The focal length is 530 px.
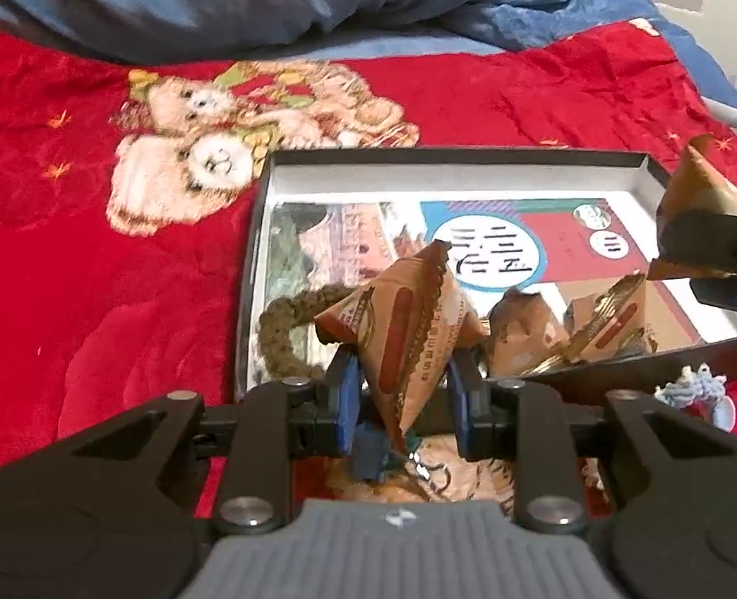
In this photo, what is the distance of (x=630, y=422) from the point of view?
8.2 cm

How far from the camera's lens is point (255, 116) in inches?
19.30

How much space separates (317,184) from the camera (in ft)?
1.249

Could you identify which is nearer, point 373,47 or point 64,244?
point 64,244

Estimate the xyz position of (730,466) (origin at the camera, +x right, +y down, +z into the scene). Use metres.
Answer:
(0.052, 0.027, 0.062)

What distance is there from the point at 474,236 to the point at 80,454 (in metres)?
0.312

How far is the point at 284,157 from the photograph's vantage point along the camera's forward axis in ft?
1.222

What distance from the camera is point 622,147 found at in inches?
19.14

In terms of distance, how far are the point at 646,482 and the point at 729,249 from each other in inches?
4.22

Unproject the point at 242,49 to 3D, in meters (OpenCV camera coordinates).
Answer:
(-0.176, -0.332, 0.640)

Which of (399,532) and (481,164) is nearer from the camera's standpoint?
(399,532)

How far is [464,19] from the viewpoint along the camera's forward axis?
2.533ft

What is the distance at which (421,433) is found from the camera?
0.241 meters

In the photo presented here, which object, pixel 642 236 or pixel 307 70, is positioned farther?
pixel 307 70

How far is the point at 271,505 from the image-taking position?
0.067 metres

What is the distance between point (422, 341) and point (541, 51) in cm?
68.2

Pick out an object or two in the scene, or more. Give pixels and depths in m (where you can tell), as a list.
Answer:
- red book [550,242]: 0.355 m
- pale blue crochet ring [699,393]
- braided brown ring [286,334]
- red blanket [20,277]: 0.292 m
- brown snack packet [401,334]: 0.129 m
- black box [450,156]: 0.384 m

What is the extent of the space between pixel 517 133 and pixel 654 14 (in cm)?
48.7
